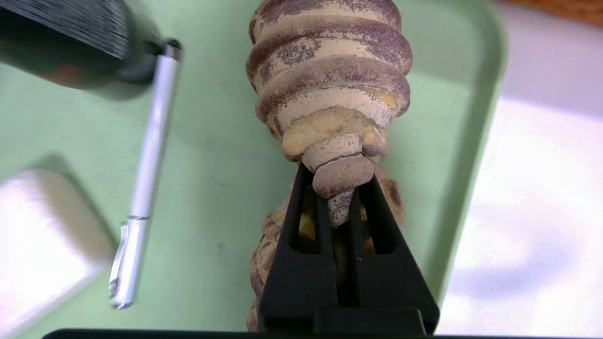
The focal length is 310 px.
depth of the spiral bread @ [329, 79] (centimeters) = 10
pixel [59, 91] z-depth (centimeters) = 17
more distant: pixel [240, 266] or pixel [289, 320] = pixel [240, 266]
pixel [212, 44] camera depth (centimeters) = 17
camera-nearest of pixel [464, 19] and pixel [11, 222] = pixel [11, 222]
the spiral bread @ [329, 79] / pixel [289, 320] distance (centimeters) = 7
